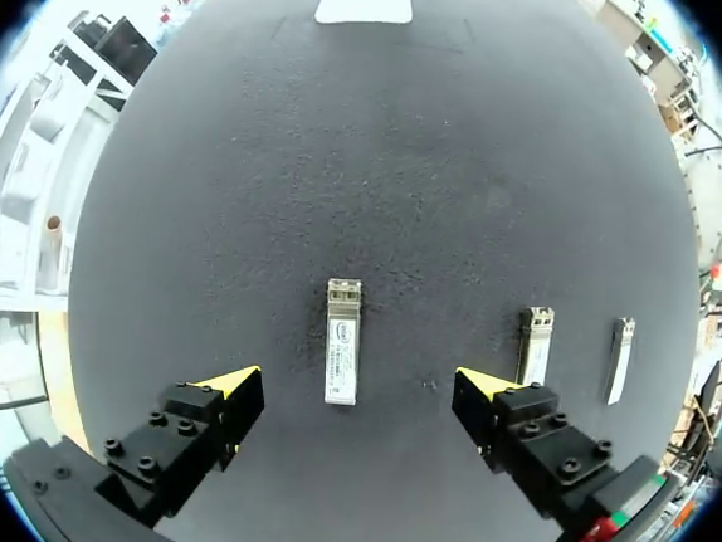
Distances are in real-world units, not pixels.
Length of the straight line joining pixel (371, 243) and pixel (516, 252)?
Pixel (516, 252) lies at a distance from pixel (371, 243) of about 2.8 inches.

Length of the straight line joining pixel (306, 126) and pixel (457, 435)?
Pixel (457, 435) lies at a distance from pixel (306, 126) of about 7.0 inches.

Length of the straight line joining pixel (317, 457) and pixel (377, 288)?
Pixel (377, 288) lies at a distance from pixel (317, 457) of about 3.5 inches.

